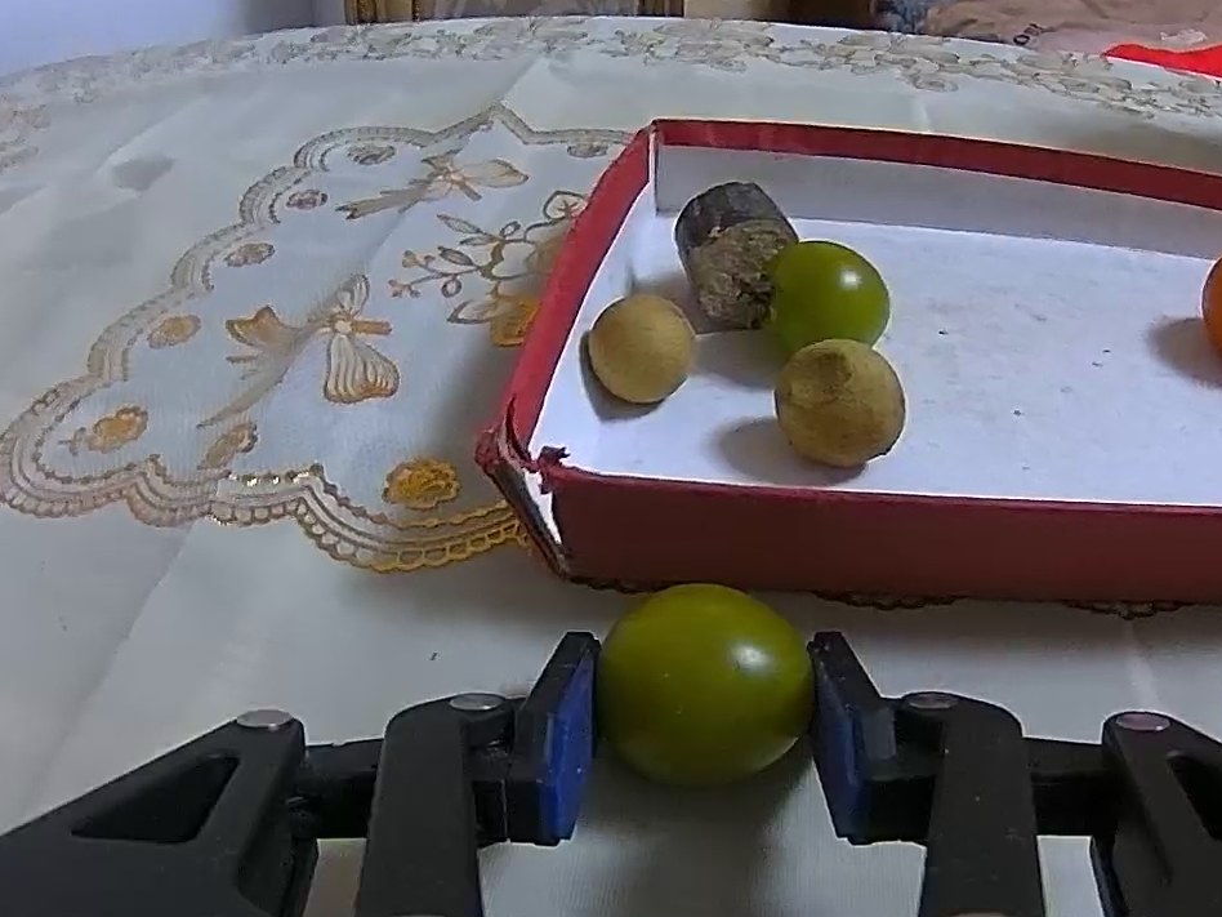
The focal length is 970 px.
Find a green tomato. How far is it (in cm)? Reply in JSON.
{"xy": [707, 675], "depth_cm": 13.4}
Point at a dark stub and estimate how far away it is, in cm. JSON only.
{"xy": [731, 235], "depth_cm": 26.2}
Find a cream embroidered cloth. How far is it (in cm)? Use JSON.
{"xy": [196, 366], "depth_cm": 25.8}
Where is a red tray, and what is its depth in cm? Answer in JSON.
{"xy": [1098, 541], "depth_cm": 17.5}
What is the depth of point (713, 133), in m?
0.327
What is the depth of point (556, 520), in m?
0.180
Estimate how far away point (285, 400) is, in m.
0.235
